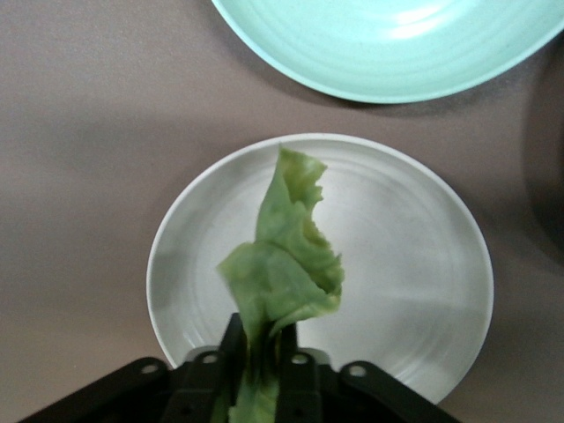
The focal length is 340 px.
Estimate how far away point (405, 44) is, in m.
0.167
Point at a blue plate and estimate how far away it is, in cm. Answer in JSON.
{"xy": [361, 50], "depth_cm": 16.9}
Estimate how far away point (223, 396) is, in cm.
10.9
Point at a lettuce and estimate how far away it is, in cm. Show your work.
Pixel: (285, 277)
Opposite edges: (229, 289), (341, 280)
Apparent size = √((341 - 229)² + (289 - 280)²) = 112 px
True size ≈ 4.5 cm
Distance from the camera = focal length × true size / apparent size = 340 × 4.5 / 112 = 13.7 cm
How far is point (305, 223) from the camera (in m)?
0.129
